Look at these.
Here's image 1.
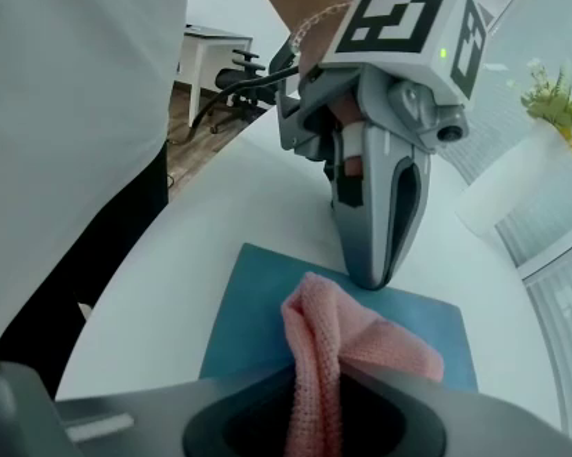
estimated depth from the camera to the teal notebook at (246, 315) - 4.3in.
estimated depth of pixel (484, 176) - 11.0in.
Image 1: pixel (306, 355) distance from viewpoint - 3.4in.
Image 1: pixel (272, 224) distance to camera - 6.5in.
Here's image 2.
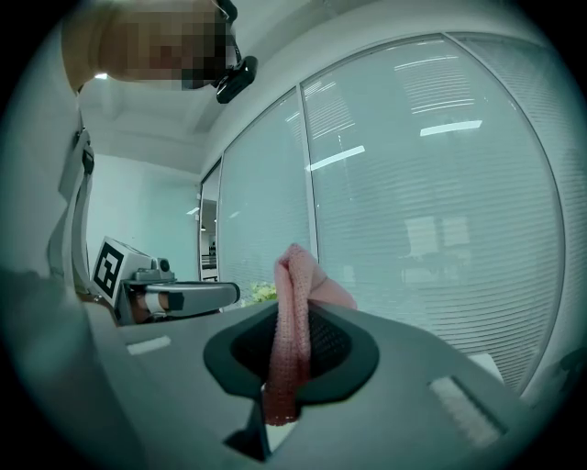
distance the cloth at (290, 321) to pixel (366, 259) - 18.0in.
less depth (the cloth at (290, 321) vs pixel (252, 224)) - The cloth at (290, 321).
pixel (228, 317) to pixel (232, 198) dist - 47.9in.
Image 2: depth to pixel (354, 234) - 19.7in.
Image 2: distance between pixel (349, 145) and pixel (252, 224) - 28.7in.
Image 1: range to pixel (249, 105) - 70.2in.
